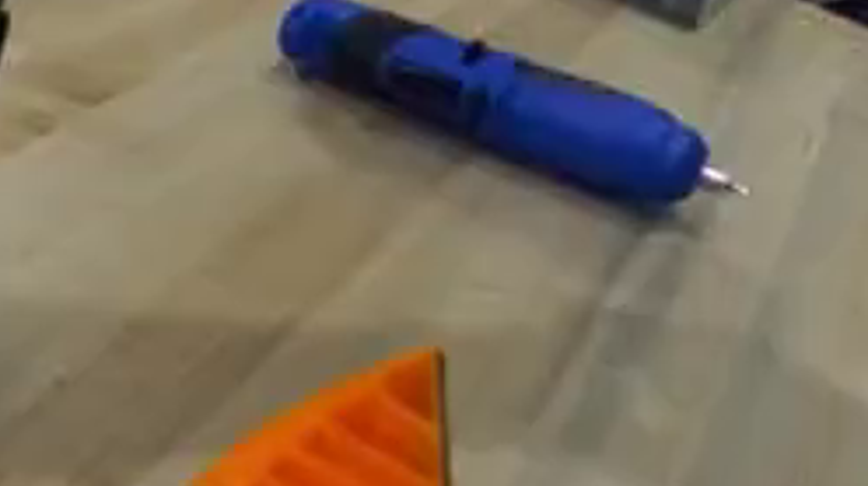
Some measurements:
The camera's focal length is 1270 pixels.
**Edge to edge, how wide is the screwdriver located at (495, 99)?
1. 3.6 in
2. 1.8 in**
2.

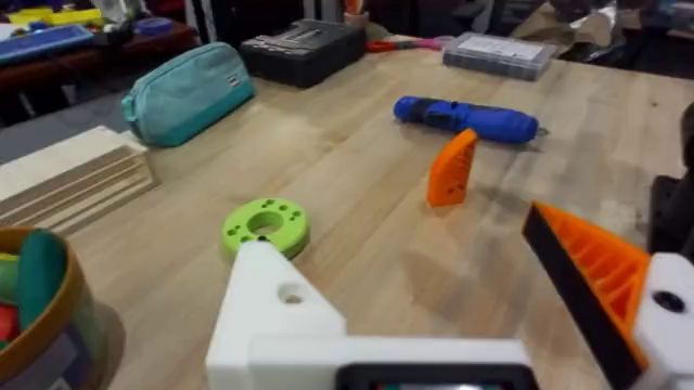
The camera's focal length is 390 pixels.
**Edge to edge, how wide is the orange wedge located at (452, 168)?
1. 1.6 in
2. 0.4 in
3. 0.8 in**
1.

